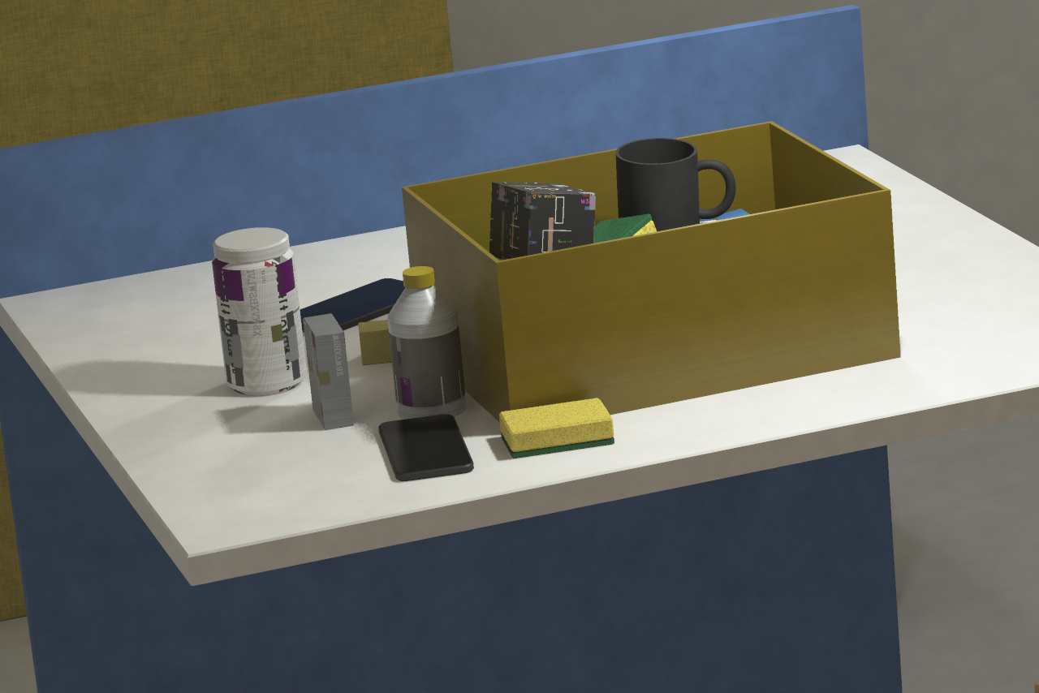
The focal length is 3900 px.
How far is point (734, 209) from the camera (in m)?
4.02
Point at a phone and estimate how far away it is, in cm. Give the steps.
Pixel: (425, 447)
Edges: (386, 452), (464, 442)
Apparent size = √((464 − 386)² + (452 − 442)²) = 79 px
True size ≈ 7.4 cm
Distance from the camera = focal length × true size ÷ apparent size = 3900 × 7.4 ÷ 79 = 365.3 cm
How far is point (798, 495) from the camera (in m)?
4.62
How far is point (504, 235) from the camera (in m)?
3.75
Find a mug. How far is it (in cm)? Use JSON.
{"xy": [666, 182], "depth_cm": 381.2}
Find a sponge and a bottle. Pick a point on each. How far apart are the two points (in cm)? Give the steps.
Sponge: pixel (556, 428), depth ≈ 361.7 cm
Bottle: pixel (425, 349), depth ≈ 371.5 cm
Gap across the image ≈ 14.3 cm
Depth gap = 371.5 − 361.7 = 9.8 cm
Distance = √(gap across the image² + depth gap²) = √(14.3² + 9.8²) = 17.3 cm
